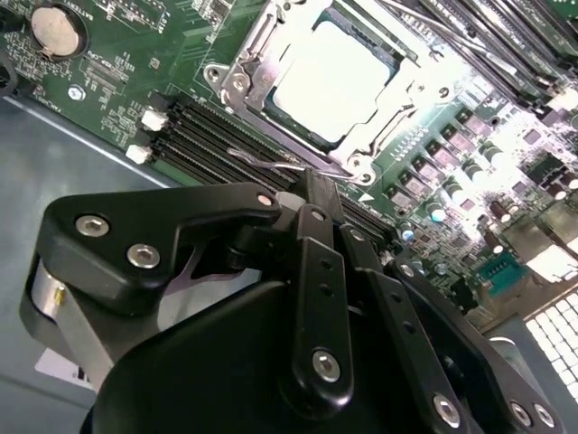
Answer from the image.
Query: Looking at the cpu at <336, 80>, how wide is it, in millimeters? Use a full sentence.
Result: The breadth of the cpu at <336, 80> is about 44 millimeters.
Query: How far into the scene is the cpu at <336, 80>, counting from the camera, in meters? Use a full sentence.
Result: The camera sees the cpu at <336, 80> at a depth of 0.162 meters.
